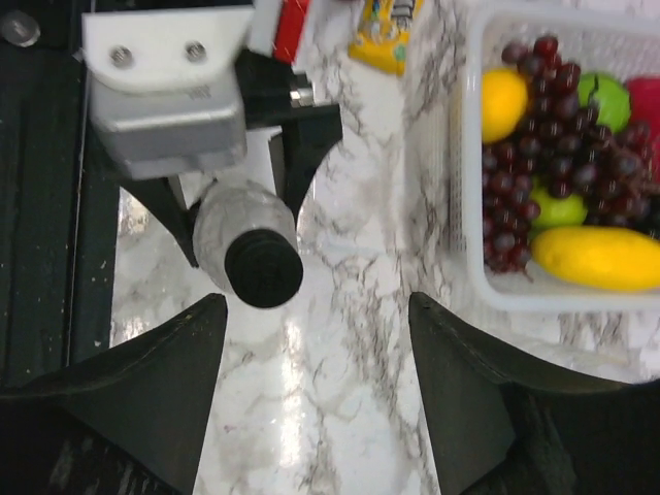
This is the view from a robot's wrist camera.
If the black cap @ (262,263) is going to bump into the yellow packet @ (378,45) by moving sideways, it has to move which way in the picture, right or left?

right

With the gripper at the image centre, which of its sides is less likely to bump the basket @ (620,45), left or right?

left

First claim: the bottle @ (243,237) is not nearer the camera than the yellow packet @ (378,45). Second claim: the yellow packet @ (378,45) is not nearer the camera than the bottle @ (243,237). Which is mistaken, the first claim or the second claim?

the first claim

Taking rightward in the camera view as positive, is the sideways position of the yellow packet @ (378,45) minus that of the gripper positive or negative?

positive

